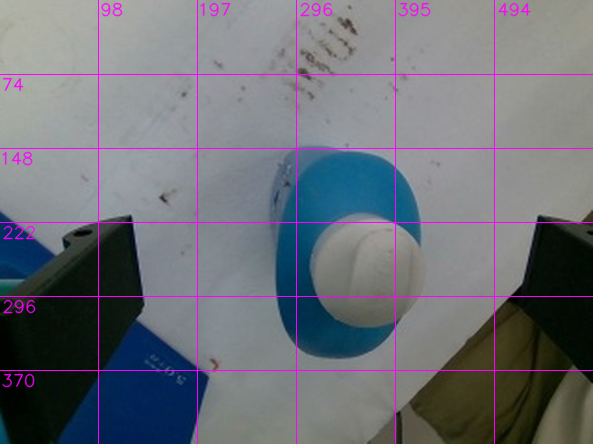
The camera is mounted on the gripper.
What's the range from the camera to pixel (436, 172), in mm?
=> Depth: 304 mm.
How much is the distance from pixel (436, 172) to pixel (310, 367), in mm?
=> That's roughly 182 mm.
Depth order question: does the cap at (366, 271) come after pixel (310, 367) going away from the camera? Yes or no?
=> no
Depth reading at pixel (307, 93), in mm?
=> Depth: 288 mm.
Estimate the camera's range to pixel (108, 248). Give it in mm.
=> Pixel (108, 248) sits about 85 mm away.
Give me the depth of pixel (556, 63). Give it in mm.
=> Somewhere near 296 mm.
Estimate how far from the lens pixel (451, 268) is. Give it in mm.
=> It's 317 mm away.
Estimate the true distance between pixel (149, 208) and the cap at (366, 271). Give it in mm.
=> The distance is about 225 mm.
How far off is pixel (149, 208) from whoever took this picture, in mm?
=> The depth is 293 mm.
